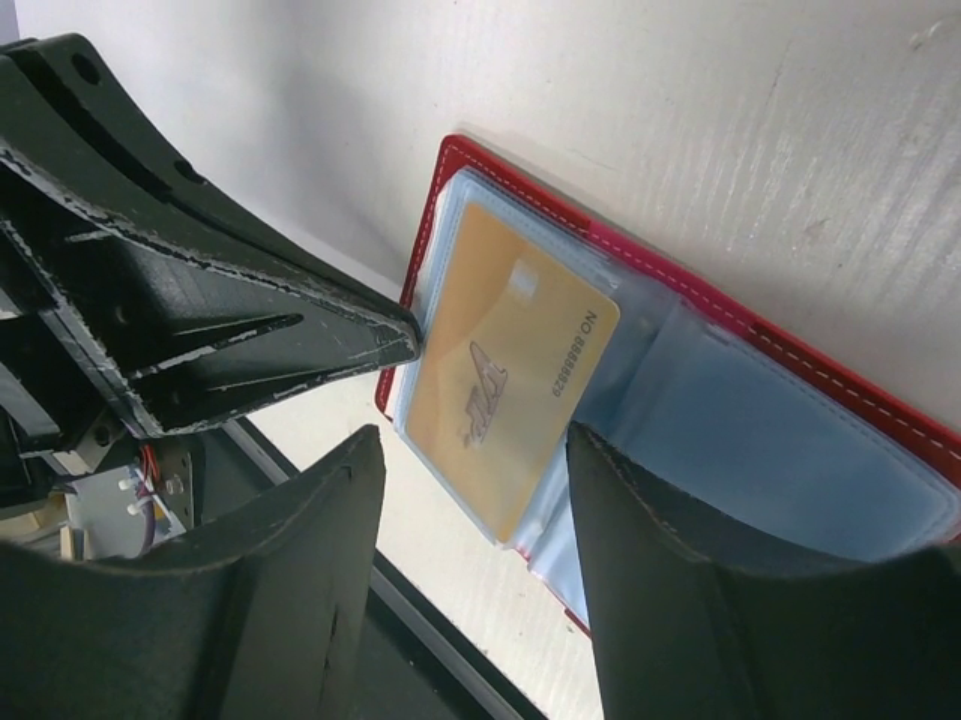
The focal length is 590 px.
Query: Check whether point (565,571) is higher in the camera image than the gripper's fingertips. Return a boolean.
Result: False
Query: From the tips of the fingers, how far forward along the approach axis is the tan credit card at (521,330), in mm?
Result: 24 mm
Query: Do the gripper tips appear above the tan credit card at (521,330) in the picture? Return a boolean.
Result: False
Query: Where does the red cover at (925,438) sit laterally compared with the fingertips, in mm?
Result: Right by 83 mm
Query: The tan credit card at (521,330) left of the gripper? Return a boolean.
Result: False
